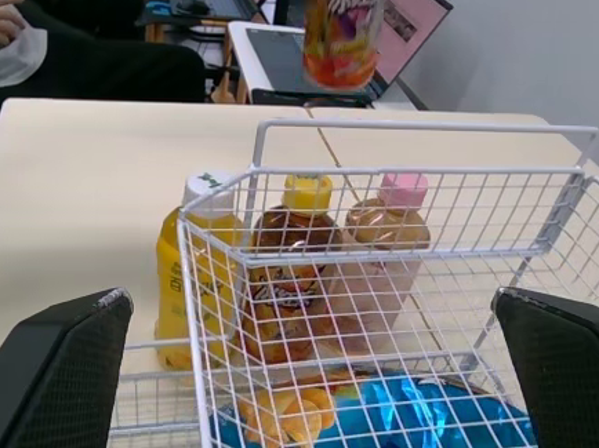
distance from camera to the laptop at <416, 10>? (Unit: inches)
approximately 42.9 in
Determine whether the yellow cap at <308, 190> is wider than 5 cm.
nope
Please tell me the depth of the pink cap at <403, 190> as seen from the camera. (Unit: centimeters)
approximately 34.6 cm
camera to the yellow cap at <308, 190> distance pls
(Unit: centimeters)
approximately 33.0 cm
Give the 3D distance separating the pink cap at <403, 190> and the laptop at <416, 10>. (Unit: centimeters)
approximately 89.5 cm
